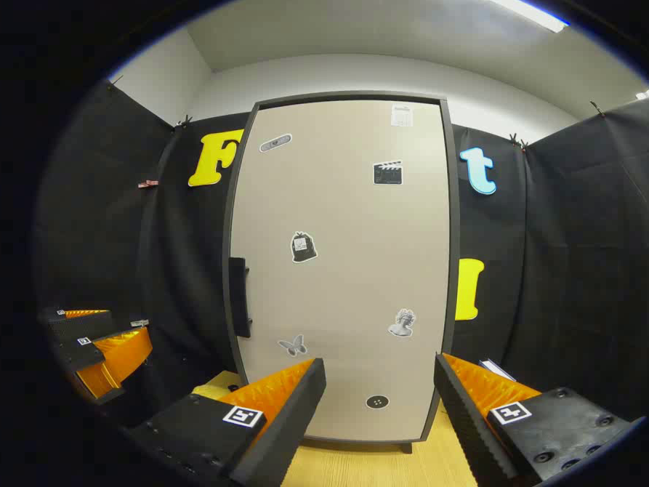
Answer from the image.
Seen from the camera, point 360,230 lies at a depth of 33.9 centimeters.
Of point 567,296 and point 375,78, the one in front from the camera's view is point 567,296.
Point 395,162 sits 33.3 centimeters from the camera.
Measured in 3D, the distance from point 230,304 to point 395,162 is 37.9 centimeters.
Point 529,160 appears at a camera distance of 77.3 centimeters.
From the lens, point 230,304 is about 36.7 centimeters away.
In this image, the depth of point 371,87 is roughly 104.5 centimeters.
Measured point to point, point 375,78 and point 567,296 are 161.6 centimeters apart.
